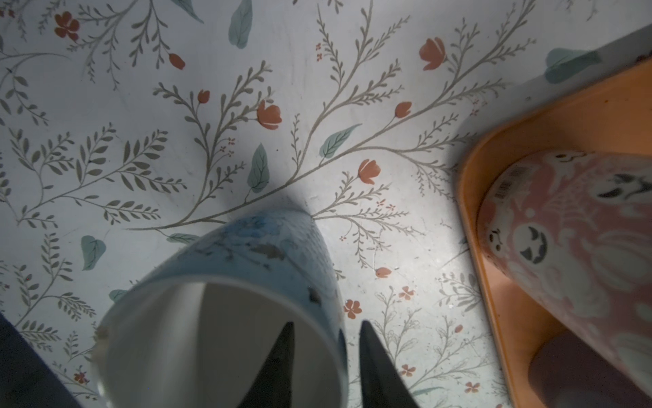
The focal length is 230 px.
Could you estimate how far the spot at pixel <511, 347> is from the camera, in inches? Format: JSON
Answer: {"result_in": 7.4}
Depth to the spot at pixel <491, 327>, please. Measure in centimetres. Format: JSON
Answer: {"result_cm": 18.8}
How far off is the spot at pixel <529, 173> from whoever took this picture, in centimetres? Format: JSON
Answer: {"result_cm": 13.1}
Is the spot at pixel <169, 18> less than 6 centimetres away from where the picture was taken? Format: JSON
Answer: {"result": false}
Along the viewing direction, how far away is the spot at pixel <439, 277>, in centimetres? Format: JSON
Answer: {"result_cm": 17.6}
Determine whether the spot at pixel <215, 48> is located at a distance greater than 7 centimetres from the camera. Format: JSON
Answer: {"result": true}
